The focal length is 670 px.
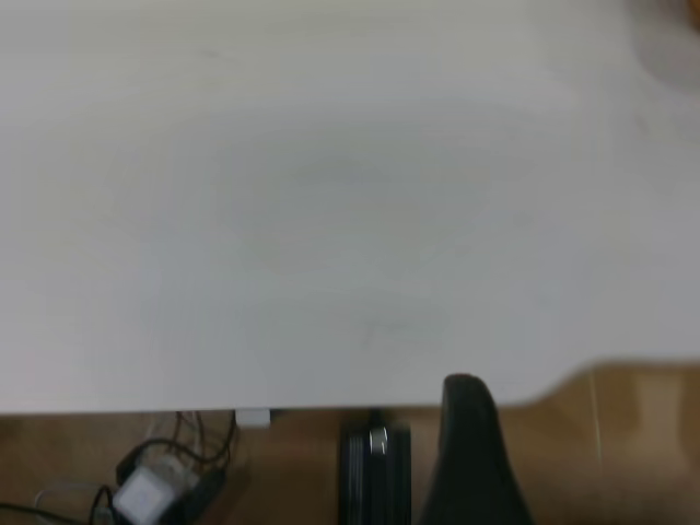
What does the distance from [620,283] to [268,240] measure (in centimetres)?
22.0

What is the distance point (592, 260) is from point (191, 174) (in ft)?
0.85

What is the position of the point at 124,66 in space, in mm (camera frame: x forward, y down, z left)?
(446, -135, 154)

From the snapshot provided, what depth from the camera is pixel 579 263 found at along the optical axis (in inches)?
16.45

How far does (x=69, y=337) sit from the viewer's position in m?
0.41

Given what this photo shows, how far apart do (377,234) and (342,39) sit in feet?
0.45

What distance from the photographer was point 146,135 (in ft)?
1.43

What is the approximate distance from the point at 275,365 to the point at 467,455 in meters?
0.32

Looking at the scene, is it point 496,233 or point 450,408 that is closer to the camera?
point 450,408

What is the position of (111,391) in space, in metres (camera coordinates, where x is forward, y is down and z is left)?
(0.405, 0.072, 0.148)

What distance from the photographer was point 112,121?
439 mm

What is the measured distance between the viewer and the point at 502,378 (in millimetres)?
404

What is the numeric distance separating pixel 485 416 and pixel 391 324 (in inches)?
11.96

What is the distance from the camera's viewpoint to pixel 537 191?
427 mm

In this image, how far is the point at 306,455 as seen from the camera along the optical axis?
0.45 m

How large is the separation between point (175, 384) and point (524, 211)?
0.24 metres

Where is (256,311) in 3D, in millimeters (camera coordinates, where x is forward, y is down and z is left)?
(414, 25, 62)

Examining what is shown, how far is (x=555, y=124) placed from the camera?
43.6 centimetres

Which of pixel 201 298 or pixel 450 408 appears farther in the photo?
pixel 201 298

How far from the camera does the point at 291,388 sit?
404 mm

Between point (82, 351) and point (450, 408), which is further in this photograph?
point (82, 351)
